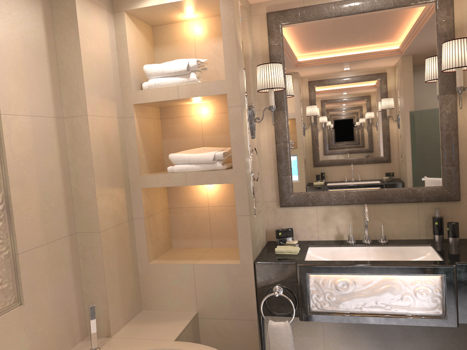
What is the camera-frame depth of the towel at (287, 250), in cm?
255.1
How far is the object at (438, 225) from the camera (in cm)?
250.6
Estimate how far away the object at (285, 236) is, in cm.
274.5
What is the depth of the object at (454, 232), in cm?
242.5
